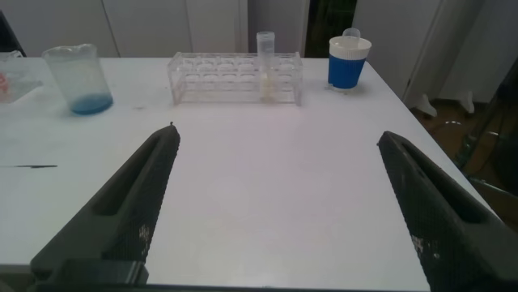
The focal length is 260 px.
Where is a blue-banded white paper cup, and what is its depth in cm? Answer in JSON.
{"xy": [350, 48], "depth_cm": 49.1}
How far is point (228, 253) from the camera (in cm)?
26.7
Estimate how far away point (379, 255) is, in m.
0.264
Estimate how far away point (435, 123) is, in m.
1.651
